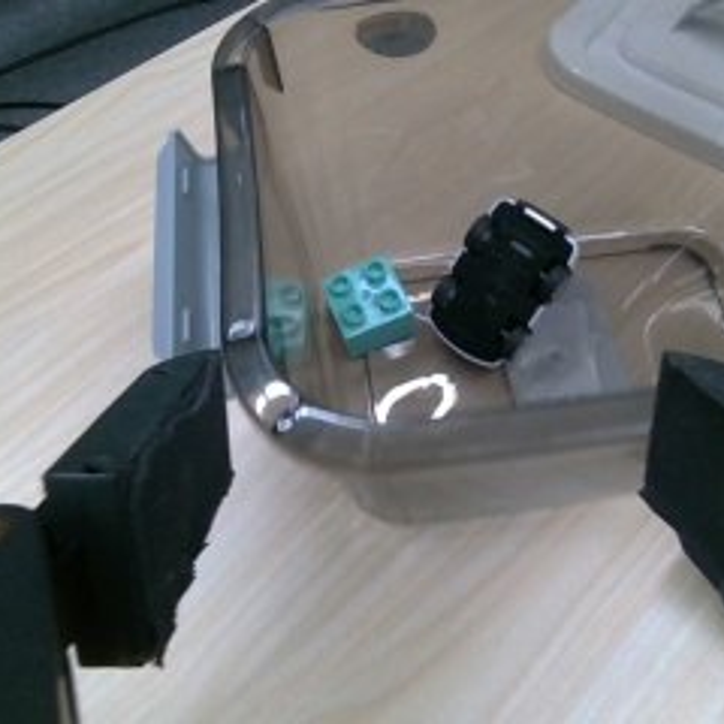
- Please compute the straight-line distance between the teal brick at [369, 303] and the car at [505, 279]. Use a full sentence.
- Taking depth into account, the teal brick and the car are 5.8 cm apart.
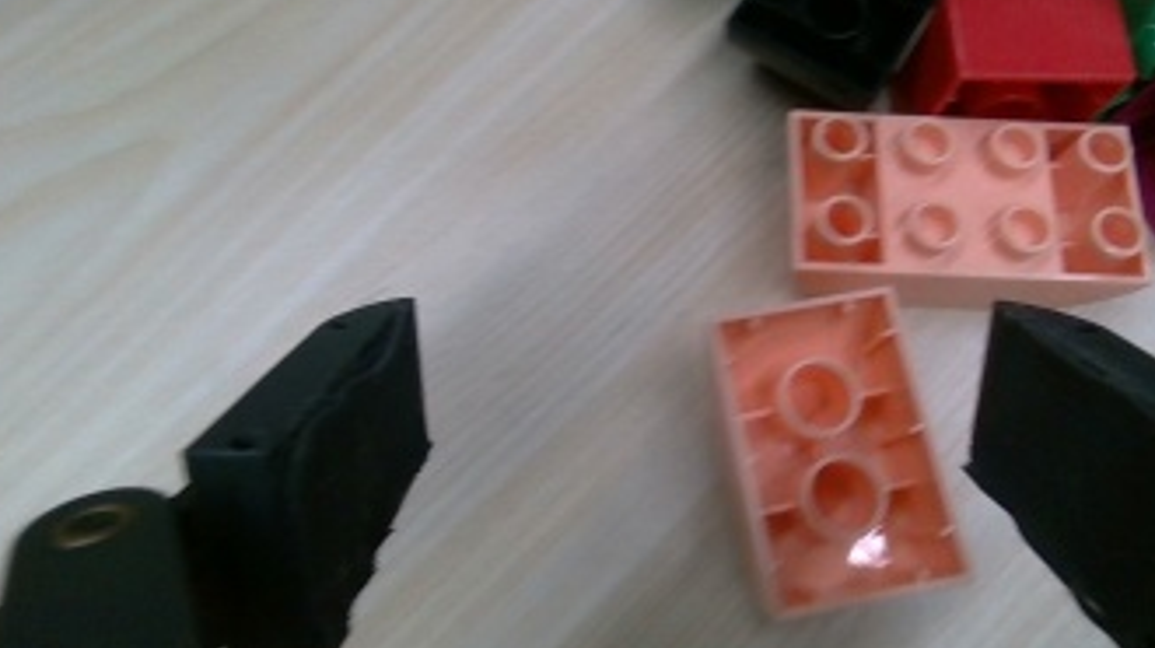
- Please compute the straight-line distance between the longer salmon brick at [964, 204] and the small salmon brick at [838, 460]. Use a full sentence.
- Taking depth into account, the longer salmon brick at [964, 204] and the small salmon brick at [838, 460] are 5.3 cm apart.
